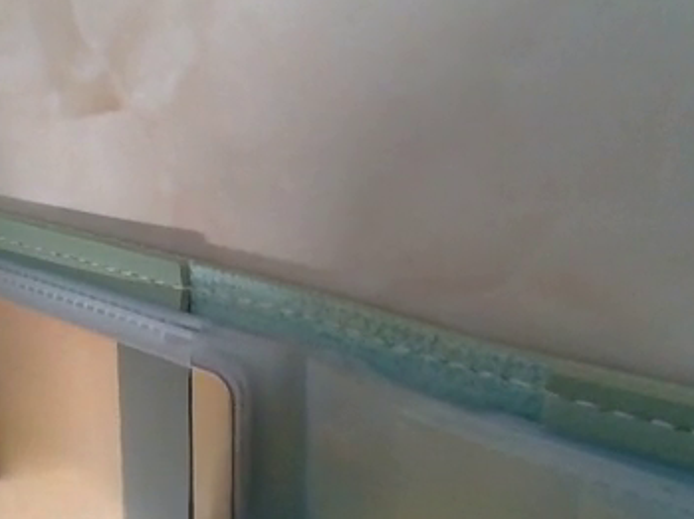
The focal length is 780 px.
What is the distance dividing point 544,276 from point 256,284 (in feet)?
0.102

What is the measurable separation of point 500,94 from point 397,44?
1.1cm

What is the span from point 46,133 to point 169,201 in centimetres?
2.3

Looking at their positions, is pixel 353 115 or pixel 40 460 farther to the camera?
pixel 40 460

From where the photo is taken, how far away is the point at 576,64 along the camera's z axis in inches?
2.65

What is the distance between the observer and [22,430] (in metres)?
0.114

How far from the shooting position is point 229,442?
8.9 centimetres

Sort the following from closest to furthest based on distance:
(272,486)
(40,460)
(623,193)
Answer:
(623,193), (272,486), (40,460)

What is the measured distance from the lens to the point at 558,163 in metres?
0.070

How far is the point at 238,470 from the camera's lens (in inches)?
3.49

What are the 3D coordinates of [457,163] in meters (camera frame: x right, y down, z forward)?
(0.010, -0.009, 0.075)

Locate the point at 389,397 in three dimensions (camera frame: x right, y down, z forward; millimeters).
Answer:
(4, 14, 79)

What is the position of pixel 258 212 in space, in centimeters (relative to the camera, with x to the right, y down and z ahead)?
(-1.0, -0.5, 8.8)

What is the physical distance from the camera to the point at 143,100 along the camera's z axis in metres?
0.093

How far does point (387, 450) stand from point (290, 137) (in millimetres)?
34

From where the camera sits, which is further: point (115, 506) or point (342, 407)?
point (115, 506)

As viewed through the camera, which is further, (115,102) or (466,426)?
(115,102)

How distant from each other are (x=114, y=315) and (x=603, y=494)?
59 mm

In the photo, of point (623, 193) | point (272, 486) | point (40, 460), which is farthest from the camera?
point (40, 460)

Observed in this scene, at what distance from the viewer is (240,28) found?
83mm

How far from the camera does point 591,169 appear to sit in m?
0.069

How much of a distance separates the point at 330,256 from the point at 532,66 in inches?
1.11

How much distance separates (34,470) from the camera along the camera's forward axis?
0.115 meters
